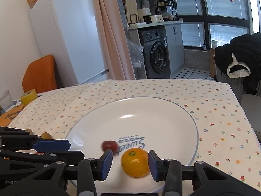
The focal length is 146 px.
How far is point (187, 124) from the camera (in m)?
0.203
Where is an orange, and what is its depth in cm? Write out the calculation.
Pixel: (135, 162)
Edge pixels: (133, 147), (136, 178)
Size in pixels = sqrt((136 - 133)^2 + (178 - 147)^2) = 31 px
Actual size ≈ 3.9 cm
Depth = focal length * actual size / size in pixels = 146 * 3.9 / 31 = 18.4 cm
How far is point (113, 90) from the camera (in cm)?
42.9
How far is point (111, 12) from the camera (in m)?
0.968
